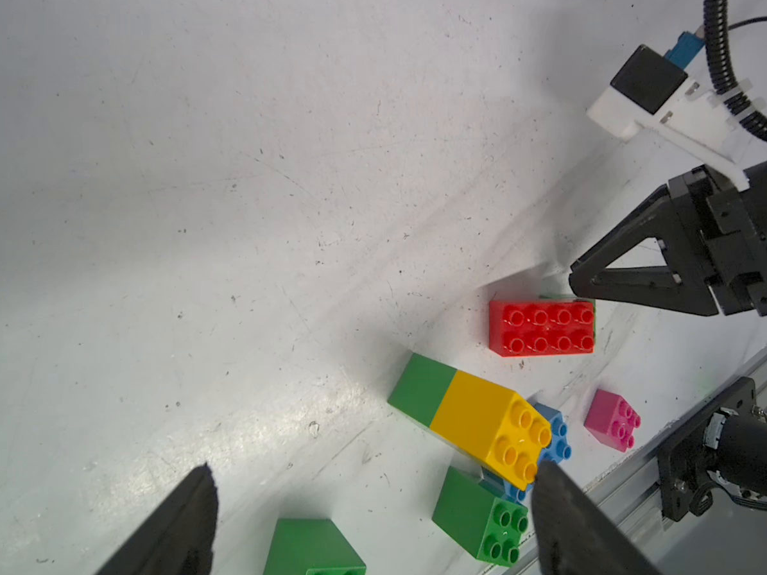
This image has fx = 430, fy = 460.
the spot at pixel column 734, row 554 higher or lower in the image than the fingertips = lower
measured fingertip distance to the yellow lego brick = 5 inches
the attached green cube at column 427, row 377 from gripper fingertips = 6 inches
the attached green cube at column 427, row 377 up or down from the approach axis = down
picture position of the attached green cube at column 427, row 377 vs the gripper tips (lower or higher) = higher
